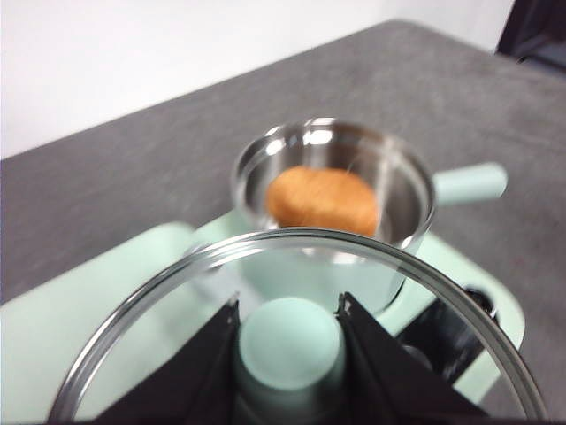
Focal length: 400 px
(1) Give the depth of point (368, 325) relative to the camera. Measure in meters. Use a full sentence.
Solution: From the lens, point (368, 325) is about 0.099 m away.
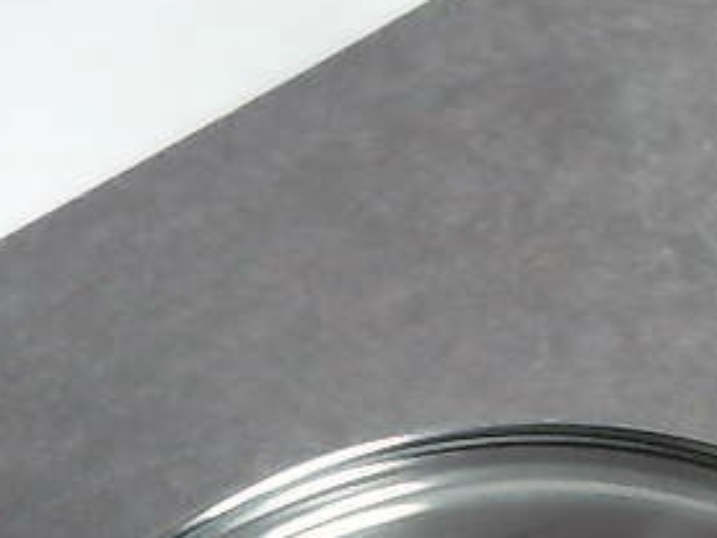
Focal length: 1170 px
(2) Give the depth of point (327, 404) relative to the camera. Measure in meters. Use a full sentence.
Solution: From the lens, point (327, 404) is about 0.418 m away.
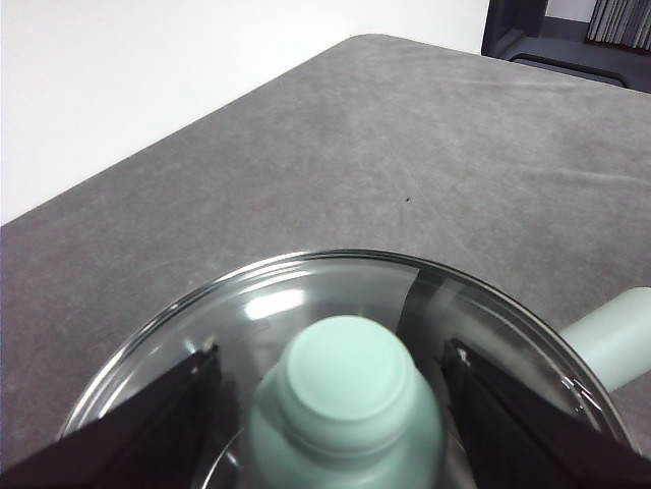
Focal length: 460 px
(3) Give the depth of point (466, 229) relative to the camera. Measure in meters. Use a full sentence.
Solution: From the lens, point (466, 229) is about 0.411 m away.
